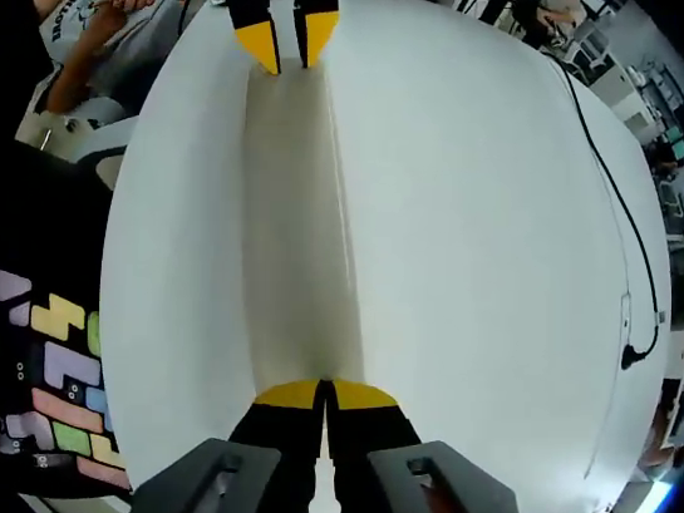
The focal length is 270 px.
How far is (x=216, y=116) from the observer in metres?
0.163

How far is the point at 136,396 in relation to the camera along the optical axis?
0.395ft

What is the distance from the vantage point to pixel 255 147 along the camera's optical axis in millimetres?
160

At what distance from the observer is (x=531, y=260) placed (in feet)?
0.581

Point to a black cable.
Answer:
(616, 198)

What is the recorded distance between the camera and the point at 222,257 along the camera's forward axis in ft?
0.482

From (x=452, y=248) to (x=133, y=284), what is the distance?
0.215 metres

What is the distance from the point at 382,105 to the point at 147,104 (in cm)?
20.4

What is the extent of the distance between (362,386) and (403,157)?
0.149 metres

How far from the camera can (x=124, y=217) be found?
14.1cm

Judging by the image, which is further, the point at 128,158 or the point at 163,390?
the point at 128,158

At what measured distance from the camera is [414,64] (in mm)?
198

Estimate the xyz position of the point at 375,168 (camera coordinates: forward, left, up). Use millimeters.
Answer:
(170, -23, 59)

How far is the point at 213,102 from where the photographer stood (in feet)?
0.541

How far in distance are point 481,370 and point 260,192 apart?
0.623 feet

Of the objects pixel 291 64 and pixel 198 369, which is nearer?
pixel 198 369

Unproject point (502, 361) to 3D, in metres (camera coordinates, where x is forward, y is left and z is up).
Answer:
(0.158, -0.119, -0.076)

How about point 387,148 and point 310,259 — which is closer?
point 310,259
